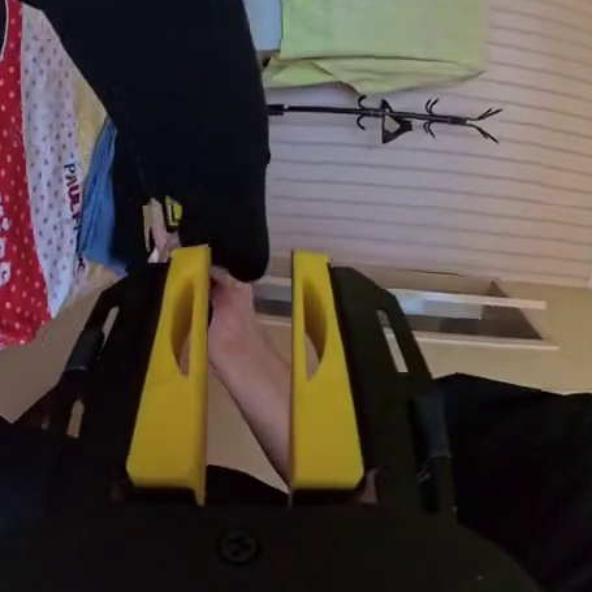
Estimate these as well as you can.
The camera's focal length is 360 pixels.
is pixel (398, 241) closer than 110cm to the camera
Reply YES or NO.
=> NO.
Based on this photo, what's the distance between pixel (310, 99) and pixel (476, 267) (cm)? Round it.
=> approx 166cm
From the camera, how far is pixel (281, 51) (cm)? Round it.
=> Around 176cm.
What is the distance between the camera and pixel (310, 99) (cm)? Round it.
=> The depth is 216cm.
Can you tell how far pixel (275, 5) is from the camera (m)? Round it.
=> Maybe 1.64m.
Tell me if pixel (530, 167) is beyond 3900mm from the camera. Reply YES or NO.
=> NO.
